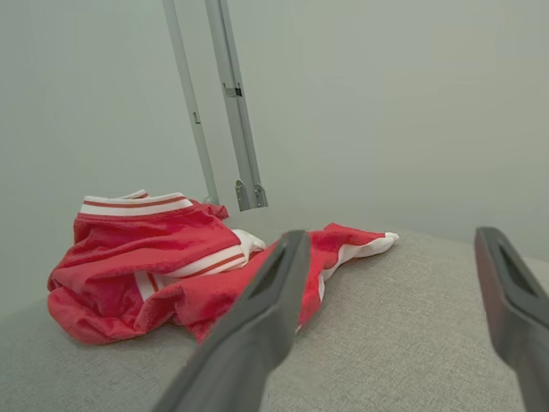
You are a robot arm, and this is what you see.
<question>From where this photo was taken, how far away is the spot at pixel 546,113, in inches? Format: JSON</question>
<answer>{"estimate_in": 23.0}</answer>
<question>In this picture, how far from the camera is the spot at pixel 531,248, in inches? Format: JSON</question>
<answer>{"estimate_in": 26.4}</answer>
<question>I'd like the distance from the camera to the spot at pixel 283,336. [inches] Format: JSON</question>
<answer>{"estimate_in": 3.5}</answer>
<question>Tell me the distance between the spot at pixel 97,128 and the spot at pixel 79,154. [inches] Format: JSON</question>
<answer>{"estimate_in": 2.3}</answer>
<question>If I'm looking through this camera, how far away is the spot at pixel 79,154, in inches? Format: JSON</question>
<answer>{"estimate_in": 35.4}</answer>
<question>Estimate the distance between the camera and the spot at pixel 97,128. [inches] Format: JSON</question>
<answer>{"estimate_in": 35.9}</answer>
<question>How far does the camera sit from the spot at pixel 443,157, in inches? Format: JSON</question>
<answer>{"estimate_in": 29.5}</answer>
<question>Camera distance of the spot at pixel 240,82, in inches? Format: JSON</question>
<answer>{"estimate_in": 43.7}</answer>
